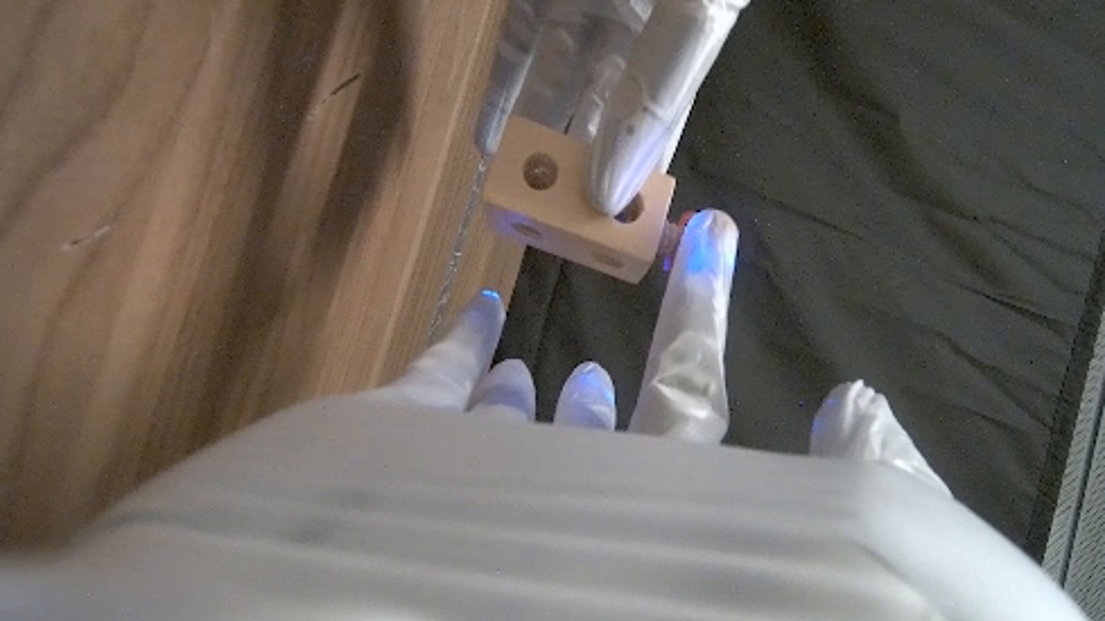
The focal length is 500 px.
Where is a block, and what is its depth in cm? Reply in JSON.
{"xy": [581, 199], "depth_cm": 15.6}
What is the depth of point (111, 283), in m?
0.134
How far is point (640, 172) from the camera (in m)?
0.153
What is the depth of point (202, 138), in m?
0.149
